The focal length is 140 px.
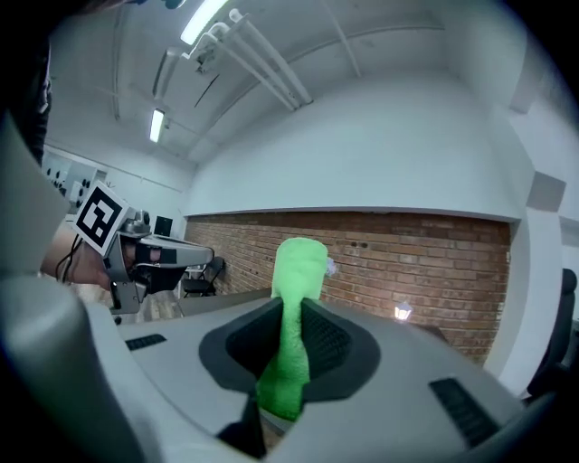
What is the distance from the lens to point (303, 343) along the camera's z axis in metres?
0.096

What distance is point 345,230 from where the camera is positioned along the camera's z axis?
3.053 feet

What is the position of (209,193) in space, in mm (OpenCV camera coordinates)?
(-1548, -739, 2282)

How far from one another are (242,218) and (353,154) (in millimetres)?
1397

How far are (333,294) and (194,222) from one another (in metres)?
3.409

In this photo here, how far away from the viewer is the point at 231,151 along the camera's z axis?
211.5cm

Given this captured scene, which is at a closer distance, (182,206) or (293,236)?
(293,236)

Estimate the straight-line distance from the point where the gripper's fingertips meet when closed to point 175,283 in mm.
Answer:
189

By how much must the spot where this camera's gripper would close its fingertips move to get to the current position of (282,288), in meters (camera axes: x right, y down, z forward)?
(-0.001, -0.005, 0.005)

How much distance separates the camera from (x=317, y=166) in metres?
1.003

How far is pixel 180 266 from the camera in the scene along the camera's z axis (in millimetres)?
146

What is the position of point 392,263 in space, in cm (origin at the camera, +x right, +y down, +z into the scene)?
(61.1, 19.1, 71.3)

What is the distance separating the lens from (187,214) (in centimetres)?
295.9

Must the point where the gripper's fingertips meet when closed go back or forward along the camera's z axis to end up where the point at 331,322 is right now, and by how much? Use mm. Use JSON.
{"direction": "back", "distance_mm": 40}

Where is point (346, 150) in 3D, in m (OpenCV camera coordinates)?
(0.400, -0.606, 0.883)

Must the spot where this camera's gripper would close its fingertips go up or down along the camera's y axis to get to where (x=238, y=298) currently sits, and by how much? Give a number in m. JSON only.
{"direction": "down", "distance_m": 0.339}

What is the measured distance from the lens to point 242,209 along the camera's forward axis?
4.897 ft

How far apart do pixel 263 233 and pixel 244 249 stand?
13.54 inches

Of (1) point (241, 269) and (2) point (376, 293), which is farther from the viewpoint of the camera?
(1) point (241, 269)

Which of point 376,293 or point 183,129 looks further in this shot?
point 183,129

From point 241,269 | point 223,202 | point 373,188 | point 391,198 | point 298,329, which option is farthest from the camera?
point 223,202

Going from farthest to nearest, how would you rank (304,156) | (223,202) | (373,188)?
(223,202)
(304,156)
(373,188)

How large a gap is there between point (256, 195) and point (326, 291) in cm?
111.8

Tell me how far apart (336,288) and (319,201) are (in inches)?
24.55

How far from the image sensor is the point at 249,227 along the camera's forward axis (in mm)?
1559

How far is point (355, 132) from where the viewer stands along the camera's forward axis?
859 millimetres

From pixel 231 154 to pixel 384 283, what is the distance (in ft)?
8.926
